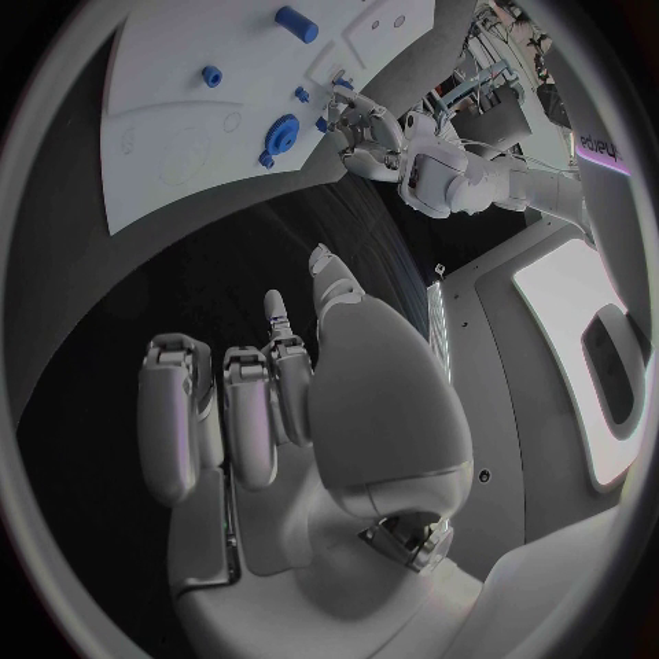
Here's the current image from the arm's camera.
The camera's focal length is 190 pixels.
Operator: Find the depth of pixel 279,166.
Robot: ~307 mm
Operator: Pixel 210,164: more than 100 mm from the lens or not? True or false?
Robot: true
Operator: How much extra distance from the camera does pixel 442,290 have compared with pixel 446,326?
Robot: ~473 mm
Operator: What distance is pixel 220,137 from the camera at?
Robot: ~149 mm
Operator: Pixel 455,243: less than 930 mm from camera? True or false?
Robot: false
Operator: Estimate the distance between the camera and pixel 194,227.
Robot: ~245 mm
